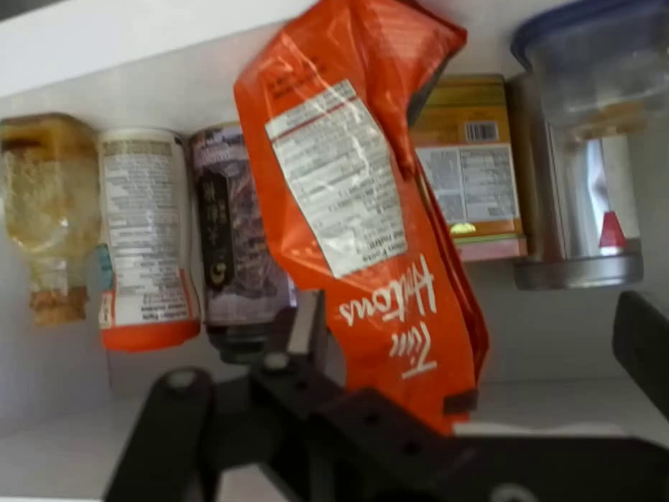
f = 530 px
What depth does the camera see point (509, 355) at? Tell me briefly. 0.357 m or so.
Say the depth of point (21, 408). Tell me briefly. Estimated at 0.408 m.
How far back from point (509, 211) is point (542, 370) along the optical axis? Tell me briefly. Roughly 0.061 m.
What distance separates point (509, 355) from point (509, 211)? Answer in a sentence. That's roughly 0.119 m.
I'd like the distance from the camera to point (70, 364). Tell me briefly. 0.449 m.
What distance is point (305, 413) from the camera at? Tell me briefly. 0.099 m.
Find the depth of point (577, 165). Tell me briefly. Roughly 0.288 m from the viewpoint.
